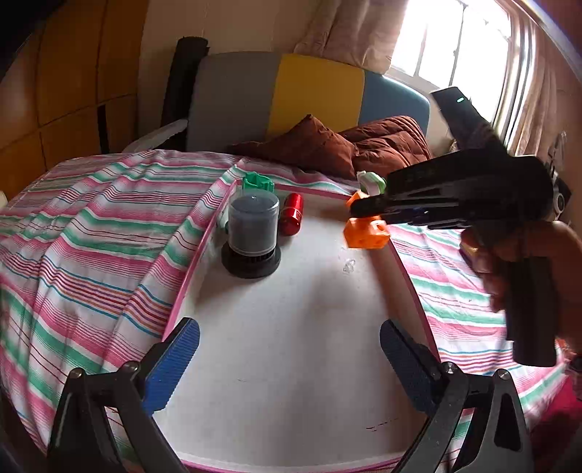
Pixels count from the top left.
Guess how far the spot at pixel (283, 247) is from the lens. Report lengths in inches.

9.3 in

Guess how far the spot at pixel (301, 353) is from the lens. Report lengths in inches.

6.0 in

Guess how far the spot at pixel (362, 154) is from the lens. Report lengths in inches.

17.0 in

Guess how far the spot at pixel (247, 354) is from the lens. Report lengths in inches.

5.8 in

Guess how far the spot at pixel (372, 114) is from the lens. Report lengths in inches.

31.3 in

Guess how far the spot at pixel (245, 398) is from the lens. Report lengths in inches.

4.8 in

